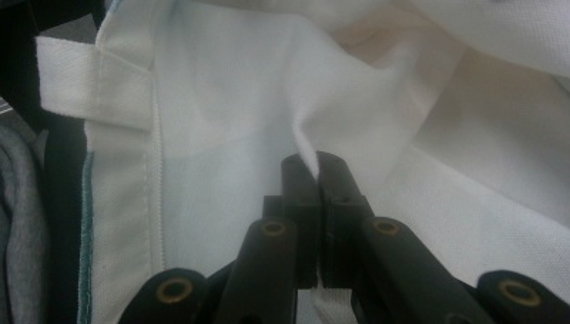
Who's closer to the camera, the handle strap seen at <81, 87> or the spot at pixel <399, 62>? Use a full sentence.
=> Depth-wise, of the handle strap seen at <81, 87> and the spot at pixel <399, 62>, the nearer is the handle strap seen at <81, 87>.
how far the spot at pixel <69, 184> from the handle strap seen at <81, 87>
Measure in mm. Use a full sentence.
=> From the spot at pixel <69, 184> to the handle strap seen at <81, 87> it is 183 millimeters.
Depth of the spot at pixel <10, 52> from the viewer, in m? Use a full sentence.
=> Looking through the camera, the spot at pixel <10, 52> is about 0.332 meters away.
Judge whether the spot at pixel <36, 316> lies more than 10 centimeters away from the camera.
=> yes
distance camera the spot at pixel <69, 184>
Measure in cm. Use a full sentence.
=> From where the picture was taken, the spot at pixel <69, 184> is about 26.3 centimeters away.
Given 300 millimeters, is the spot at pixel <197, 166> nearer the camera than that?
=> yes
